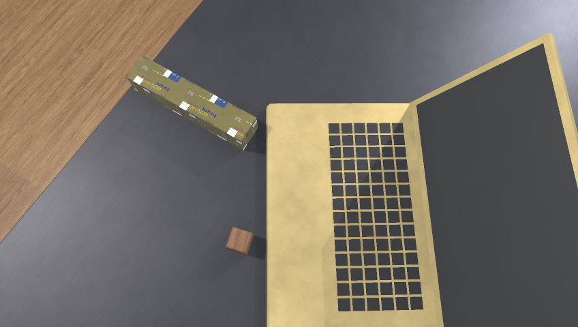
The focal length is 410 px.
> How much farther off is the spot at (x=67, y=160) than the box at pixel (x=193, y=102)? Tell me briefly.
36.7 inches more distance.
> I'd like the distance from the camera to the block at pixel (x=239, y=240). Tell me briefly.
The block at pixel (x=239, y=240) sits about 21.2 inches away.
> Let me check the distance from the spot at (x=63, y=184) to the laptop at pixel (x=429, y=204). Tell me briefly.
Best guess: 20.3 inches.
